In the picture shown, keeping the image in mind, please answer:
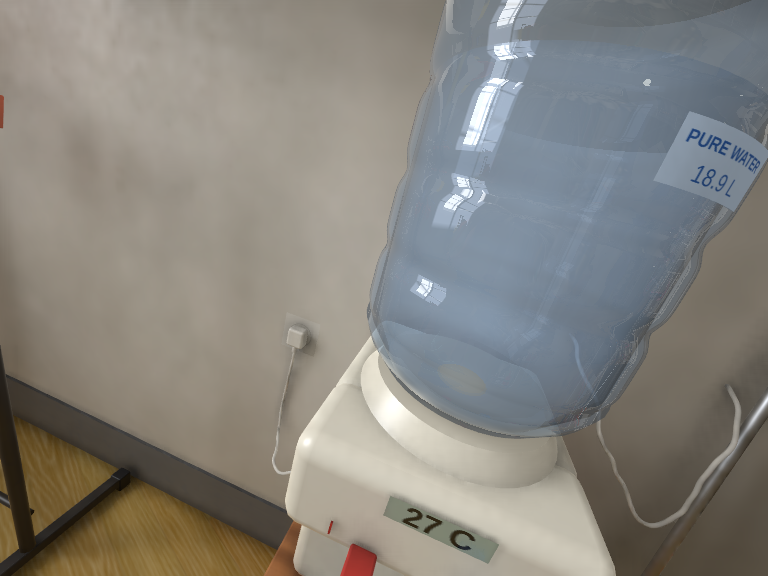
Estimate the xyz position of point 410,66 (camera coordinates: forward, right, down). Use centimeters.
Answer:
(46.7, 4.0, -33.5)

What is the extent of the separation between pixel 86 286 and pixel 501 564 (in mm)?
1011

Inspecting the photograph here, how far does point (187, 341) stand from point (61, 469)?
2.079ft

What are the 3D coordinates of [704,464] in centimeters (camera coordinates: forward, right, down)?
(51.4, 53.4, 29.4)

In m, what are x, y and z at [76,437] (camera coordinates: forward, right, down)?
(0.945, -0.942, 0.458)

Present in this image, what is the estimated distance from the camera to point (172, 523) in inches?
33.12

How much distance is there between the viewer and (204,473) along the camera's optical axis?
83.8 centimetres

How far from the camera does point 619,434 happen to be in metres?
0.536

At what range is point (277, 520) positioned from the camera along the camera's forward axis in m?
0.812

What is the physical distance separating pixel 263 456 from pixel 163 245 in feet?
1.819

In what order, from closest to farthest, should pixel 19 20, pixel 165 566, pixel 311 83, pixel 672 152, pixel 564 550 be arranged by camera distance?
1. pixel 672 152
2. pixel 564 550
3. pixel 311 83
4. pixel 19 20
5. pixel 165 566

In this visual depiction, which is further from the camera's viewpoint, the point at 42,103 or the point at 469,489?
the point at 42,103

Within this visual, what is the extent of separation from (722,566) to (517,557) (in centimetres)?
65.9

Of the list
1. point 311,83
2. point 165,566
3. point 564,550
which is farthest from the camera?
point 165,566

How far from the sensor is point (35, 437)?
3.135ft

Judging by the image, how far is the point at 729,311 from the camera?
44.9 cm

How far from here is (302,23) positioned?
489mm

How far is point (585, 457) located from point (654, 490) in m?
0.124

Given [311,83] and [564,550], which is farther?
[311,83]

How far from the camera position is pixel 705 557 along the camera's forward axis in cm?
55.6

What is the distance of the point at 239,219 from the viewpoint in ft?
2.004

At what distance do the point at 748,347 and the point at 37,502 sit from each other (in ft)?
5.124
